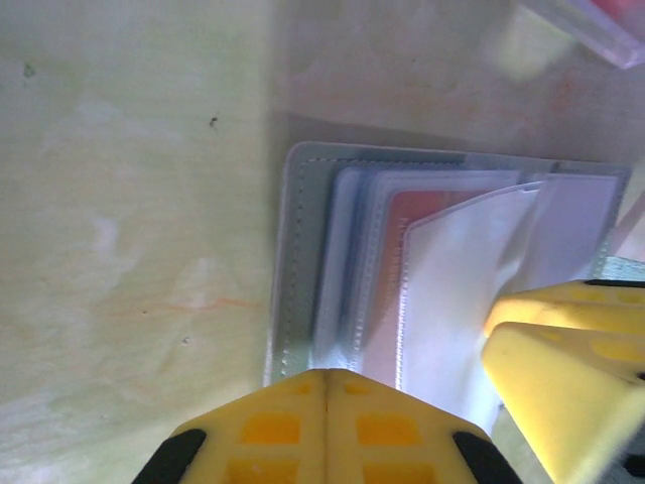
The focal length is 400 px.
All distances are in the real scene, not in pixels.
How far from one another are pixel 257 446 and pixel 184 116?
0.058 metres

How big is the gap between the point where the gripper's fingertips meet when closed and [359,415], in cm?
2.6

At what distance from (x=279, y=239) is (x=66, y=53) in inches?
2.01

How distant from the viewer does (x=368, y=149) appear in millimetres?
95

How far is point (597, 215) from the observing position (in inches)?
6.33

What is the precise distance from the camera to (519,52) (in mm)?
114

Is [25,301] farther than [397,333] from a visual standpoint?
No

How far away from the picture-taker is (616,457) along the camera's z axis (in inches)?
3.35

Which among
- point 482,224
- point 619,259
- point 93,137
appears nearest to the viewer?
point 93,137

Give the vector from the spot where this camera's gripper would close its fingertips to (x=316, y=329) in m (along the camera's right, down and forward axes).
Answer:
(-0.002, -0.009, 0.000)

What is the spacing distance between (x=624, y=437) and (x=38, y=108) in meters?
0.127

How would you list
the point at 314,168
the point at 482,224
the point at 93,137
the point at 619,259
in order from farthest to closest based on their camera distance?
the point at 619,259 → the point at 482,224 → the point at 314,168 → the point at 93,137

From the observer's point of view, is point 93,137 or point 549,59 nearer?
point 93,137

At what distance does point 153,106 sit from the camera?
69 millimetres

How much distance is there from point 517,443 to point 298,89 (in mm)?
215

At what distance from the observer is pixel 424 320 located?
0.109 metres

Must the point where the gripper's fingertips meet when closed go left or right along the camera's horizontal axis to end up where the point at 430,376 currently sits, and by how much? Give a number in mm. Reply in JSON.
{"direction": "right", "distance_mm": 32}

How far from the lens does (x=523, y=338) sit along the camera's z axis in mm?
105

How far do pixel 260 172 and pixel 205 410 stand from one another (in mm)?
59

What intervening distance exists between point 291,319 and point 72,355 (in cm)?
4.6

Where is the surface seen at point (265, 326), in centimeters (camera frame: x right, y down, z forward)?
(-1.4, 2.1, 9.6)

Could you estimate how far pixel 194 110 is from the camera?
0.073 m

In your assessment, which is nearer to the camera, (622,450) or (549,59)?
(622,450)

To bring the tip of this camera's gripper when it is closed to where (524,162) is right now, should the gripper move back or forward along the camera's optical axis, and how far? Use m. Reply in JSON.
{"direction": "forward", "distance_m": 0.031}

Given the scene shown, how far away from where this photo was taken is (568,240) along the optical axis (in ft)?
0.501

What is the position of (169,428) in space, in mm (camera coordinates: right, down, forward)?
(-36, 43, 91)

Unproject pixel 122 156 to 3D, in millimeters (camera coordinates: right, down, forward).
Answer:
(-35, -15, 69)
